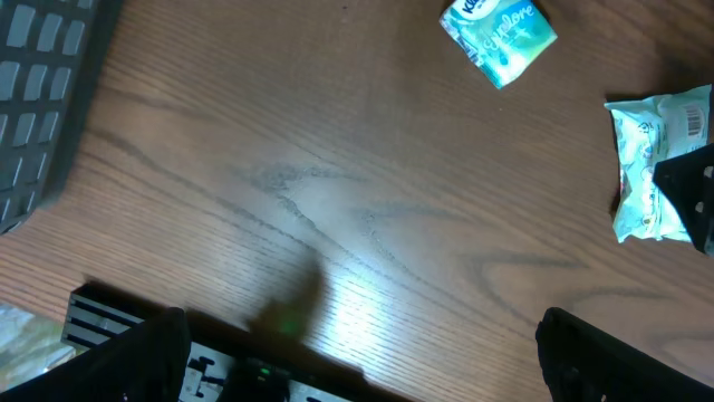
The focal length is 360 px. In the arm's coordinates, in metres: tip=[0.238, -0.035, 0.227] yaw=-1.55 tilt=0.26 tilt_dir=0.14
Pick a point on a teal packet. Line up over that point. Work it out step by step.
Teal packet: pixel (499, 28)
Where the gripper would land: (366, 187)
Error right in the image ≈ 0.098 m
Error up in the image ≈ 0.127 m
Image right, in the arm's axes = (cos(yaw), sin(yaw)) = (cos(-1.55), sin(-1.55)) = (0.021, -1.000)
Image up, in the arm's axes = (-sin(yaw), cos(yaw)) = (1.000, 0.021)
Move = error right × image right + error up × image up = 0.098 × (0.021, -1.000) + 0.127 × (1.000, 0.021) = (0.129, -0.095) m
Goal = tip + move = (0.238, -0.035) + (0.129, -0.095) = (0.367, -0.130) m
Distance to move = √(0.129² + (-0.095)²) = 0.160 m
Lined up before the move (within 0.02 m)? 0.160 ≥ 0.02, so no
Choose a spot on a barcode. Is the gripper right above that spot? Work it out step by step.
Barcode: pixel (693, 111)
Where the gripper would land: (366, 187)
Error right in the image ≈ 0.272 m
Error up in the image ≈ 0.070 m
Image right, in the arm's axes = (cos(yaw), sin(yaw)) = (cos(-1.55), sin(-1.55)) = (0.021, -1.000)
Image up, in the arm's axes = (-sin(yaw), cos(yaw)) = (1.000, 0.021)
Move = error right × image right + error up × image up = 0.272 × (0.021, -1.000) + 0.070 × (1.000, 0.021) = (0.076, -0.271) m
Goal = tip + move = (0.238, -0.035) + (0.076, -0.271) = (0.314, -0.306) m
Distance to move = √(0.076² + (-0.271)²) = 0.281 m
Lined up (within 0.02 m)? 0.281 ≥ 0.02, so no
